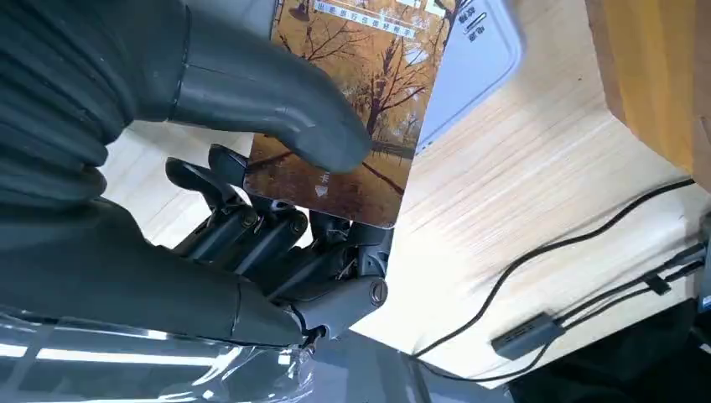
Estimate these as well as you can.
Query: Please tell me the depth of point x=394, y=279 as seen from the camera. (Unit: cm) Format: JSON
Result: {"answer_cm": 27.3}
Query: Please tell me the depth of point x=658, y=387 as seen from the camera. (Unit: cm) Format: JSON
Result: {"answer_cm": 49.1}
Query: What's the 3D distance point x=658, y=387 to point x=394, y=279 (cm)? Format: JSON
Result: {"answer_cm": 48.3}
